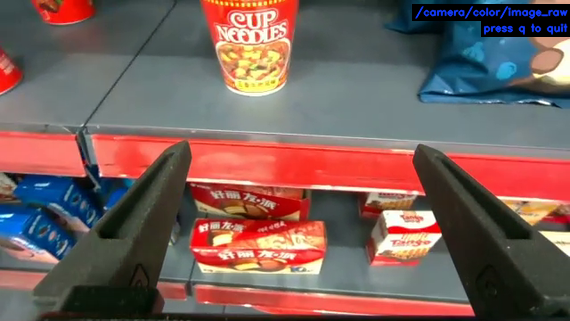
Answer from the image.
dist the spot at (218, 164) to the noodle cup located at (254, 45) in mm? 112 millimetres.
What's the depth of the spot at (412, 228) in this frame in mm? 515 millimetres.
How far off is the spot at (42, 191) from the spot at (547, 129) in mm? 772 millimetres.
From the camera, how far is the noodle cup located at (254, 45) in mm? 258 millimetres.
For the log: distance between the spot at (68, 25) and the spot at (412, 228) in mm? 608 millimetres.
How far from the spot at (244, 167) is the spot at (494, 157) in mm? 225 millimetres.
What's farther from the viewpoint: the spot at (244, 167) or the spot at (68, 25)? The spot at (68, 25).
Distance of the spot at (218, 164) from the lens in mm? 272 millimetres.
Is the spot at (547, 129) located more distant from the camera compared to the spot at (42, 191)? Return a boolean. False
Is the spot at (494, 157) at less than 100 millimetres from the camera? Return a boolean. False
